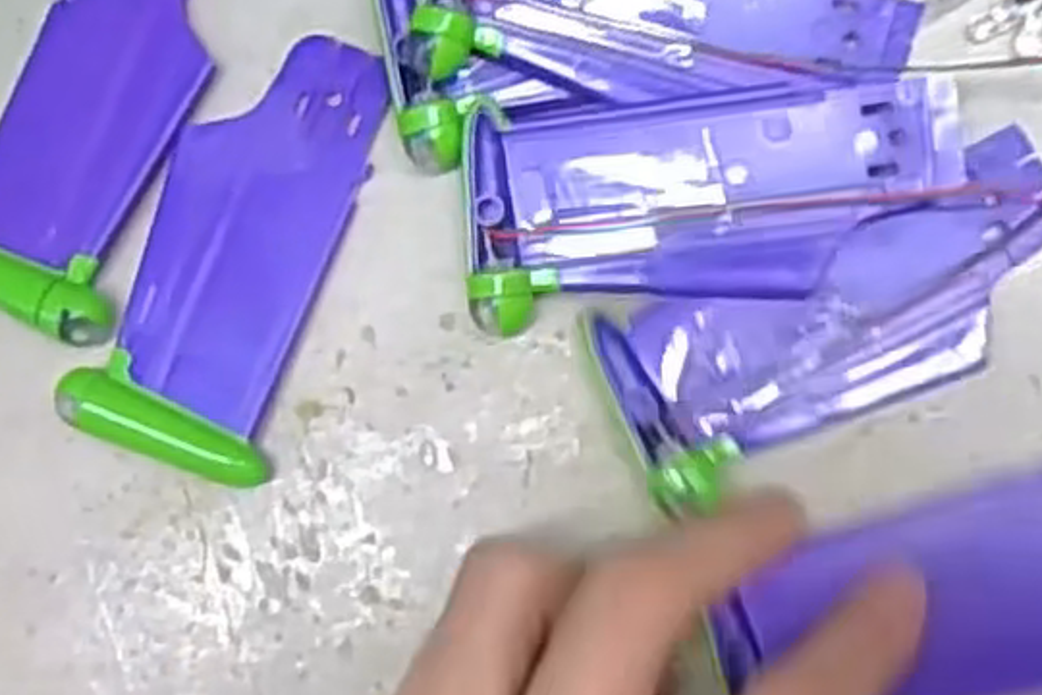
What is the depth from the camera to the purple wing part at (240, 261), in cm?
25.6
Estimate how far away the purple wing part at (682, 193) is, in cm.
24.2
